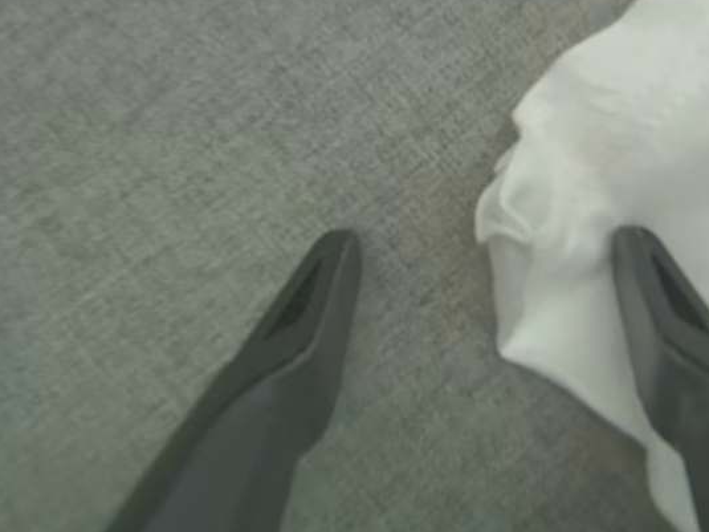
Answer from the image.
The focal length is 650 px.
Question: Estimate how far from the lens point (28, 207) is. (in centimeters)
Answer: ~10.4 centimeters

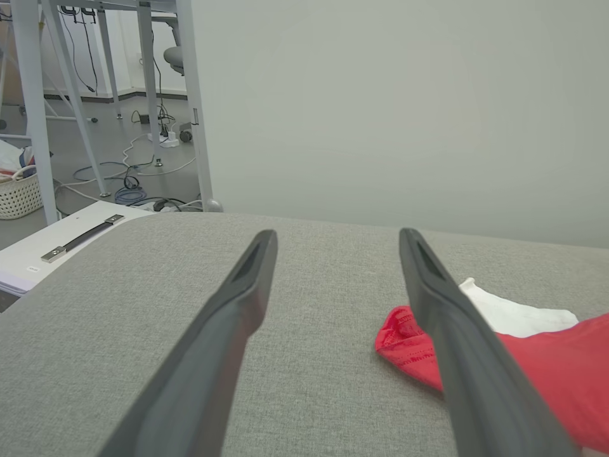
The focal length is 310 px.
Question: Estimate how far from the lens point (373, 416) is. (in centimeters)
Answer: ~22.1 centimeters

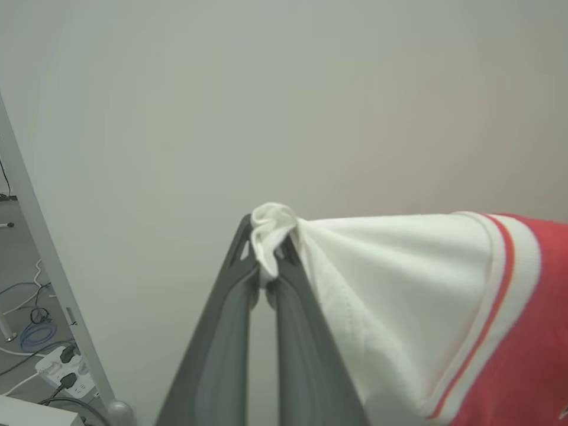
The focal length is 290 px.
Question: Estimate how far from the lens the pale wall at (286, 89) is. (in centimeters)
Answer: ~26.3 centimeters

